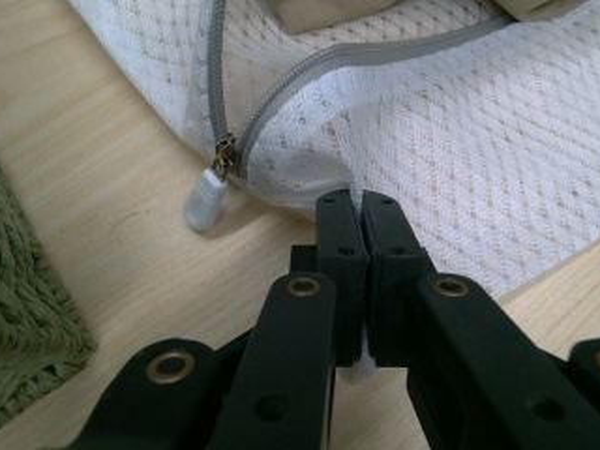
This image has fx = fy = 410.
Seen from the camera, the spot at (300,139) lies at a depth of 10 centimeters.
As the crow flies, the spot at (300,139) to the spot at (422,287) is 5 centimeters.
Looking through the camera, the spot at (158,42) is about 12 centimeters away.
